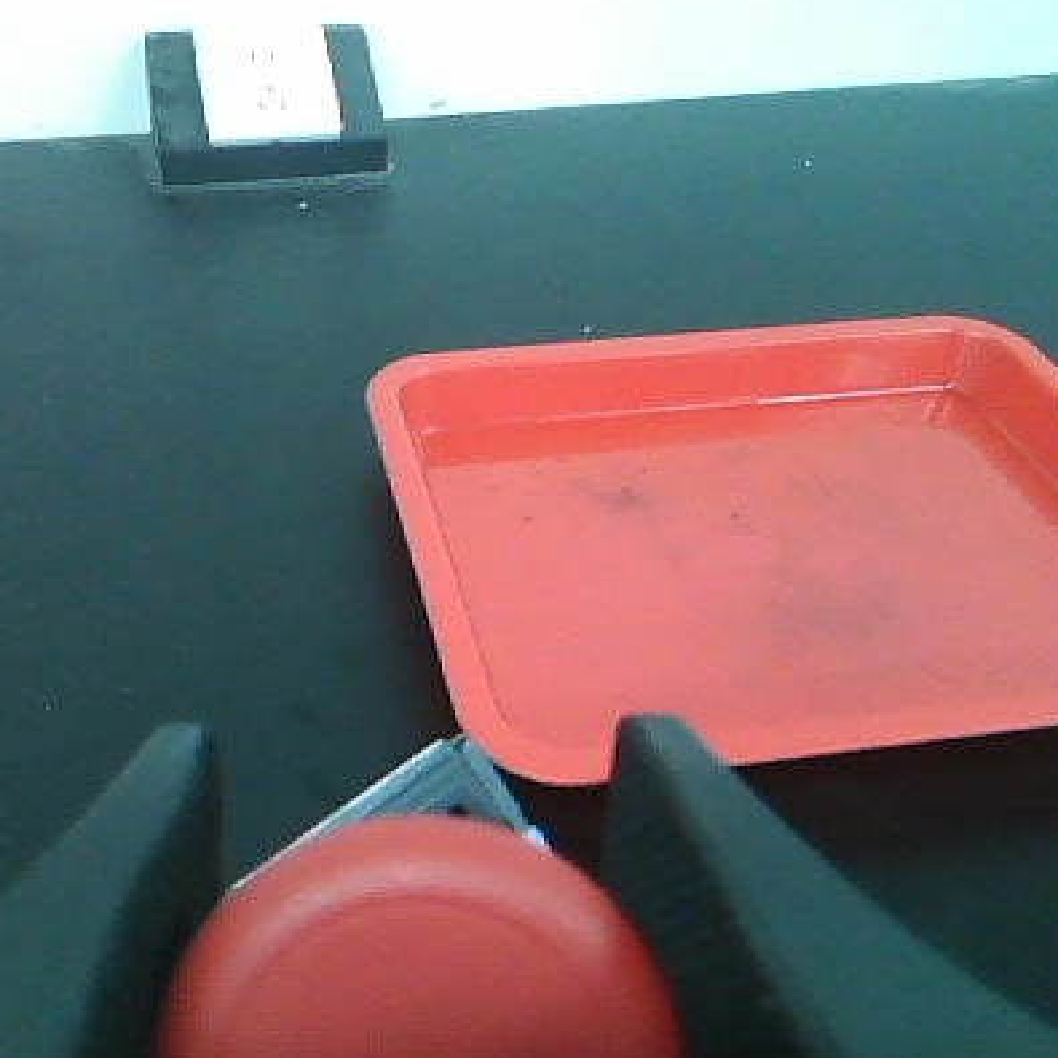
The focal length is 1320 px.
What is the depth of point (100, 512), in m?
0.574
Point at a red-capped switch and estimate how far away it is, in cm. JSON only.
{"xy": [421, 1005], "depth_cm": 8.8}
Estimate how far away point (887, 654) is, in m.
0.515
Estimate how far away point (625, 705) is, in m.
0.487
